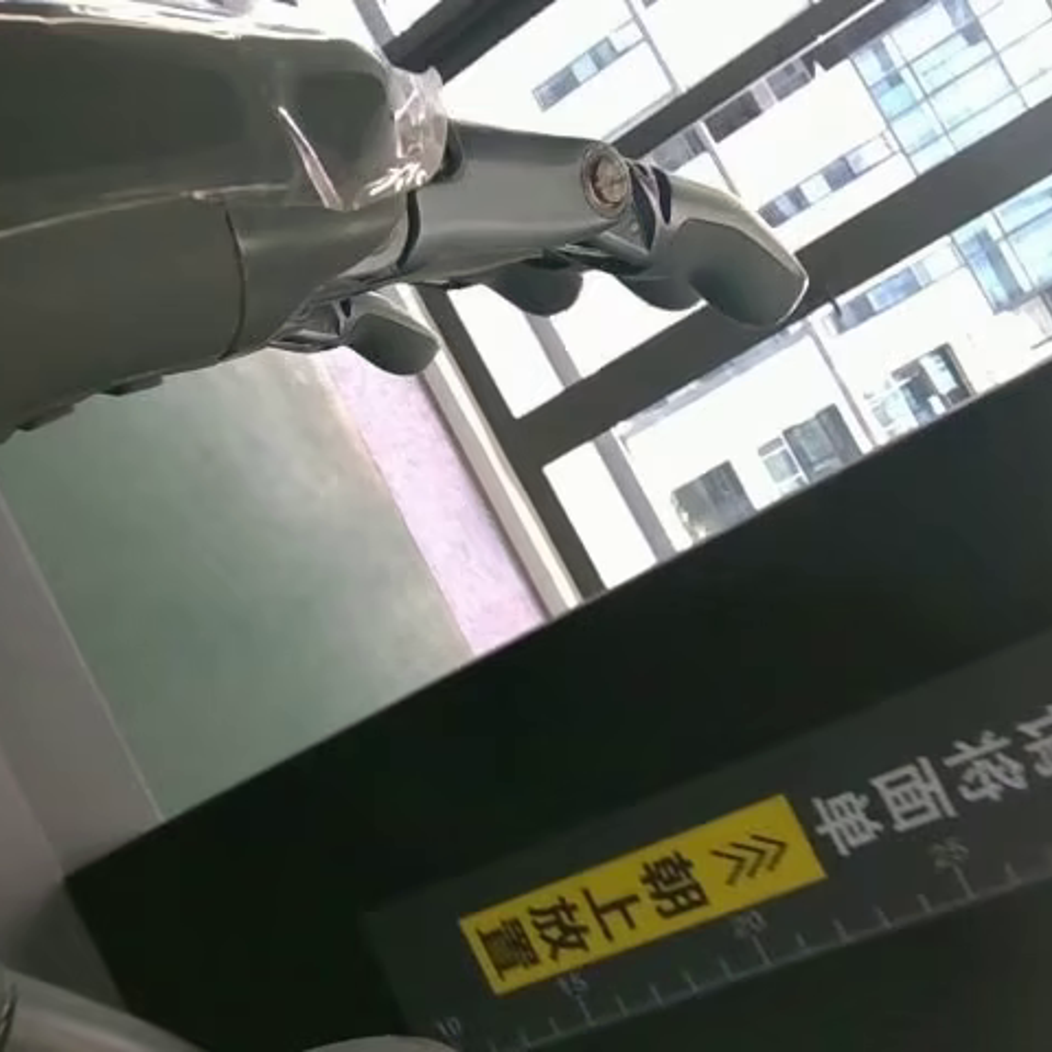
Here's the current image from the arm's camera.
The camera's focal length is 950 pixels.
Planning a pinch grasp on the yellow label: how wide is it? -> Around 23mm.
What is the depth value of the yellow label? -> Around 231mm.
